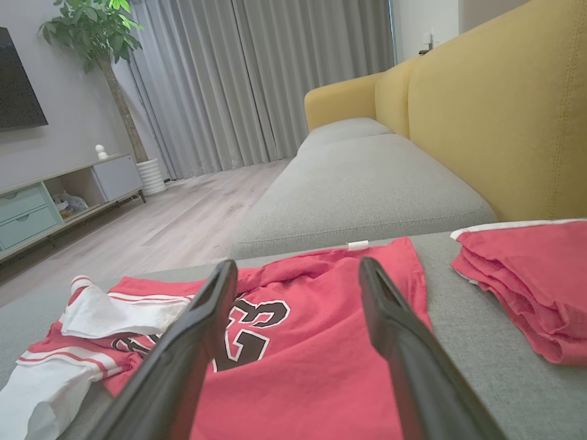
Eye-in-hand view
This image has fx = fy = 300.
Question: How far does the camera sit from the folded red garment @ (x=568, y=287)? Use centimeters. A rough figure will do. Reply in plain English.
Answer: The depth is 21 cm.

Question: depth from camera for the yellow backrest @ (x=544, y=123)
Use centimeters. A rough figure will do. Reply in plain English.
Answer: Maybe 49 cm.

Question: Need to know the nearer one: point (x=348, y=22) or point (x=67, y=28). Reply in plain English.
Answer: Point (x=67, y=28).

